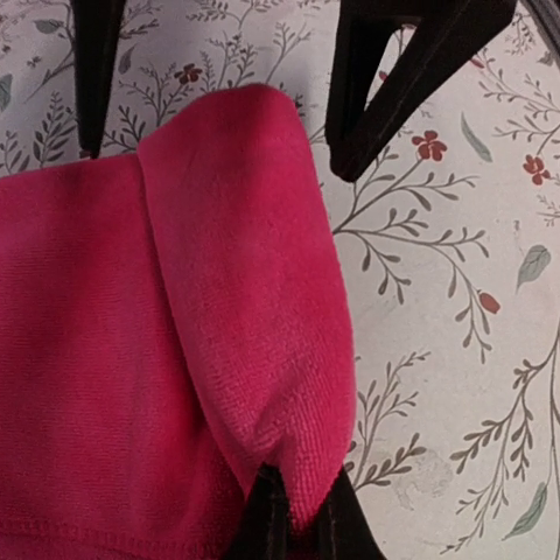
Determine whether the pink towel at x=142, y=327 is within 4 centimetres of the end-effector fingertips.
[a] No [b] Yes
[a] No

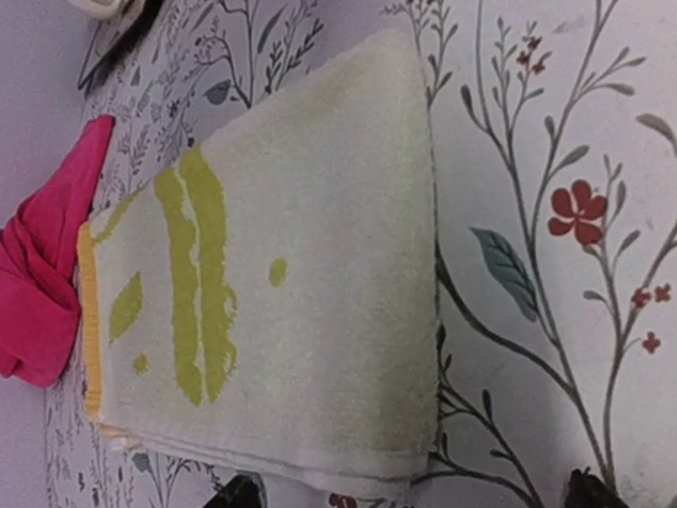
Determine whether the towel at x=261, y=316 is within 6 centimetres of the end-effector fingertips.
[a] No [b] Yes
[a] No

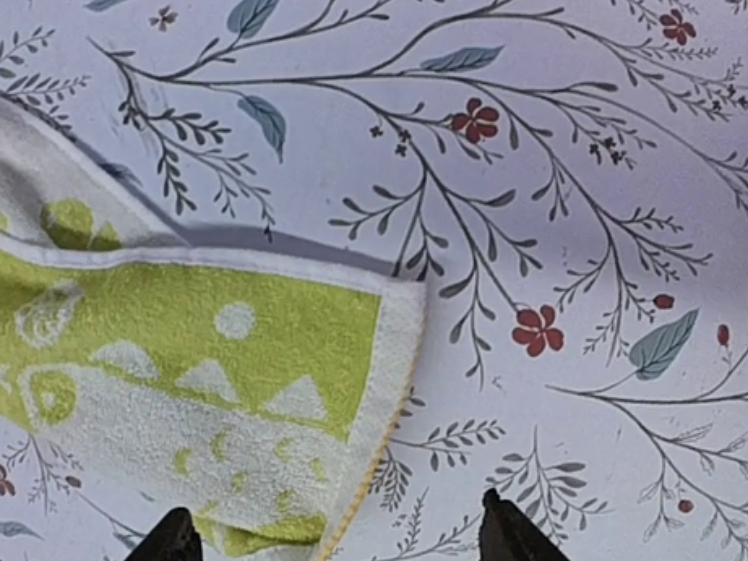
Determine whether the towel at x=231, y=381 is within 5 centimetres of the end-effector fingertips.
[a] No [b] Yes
[a] No

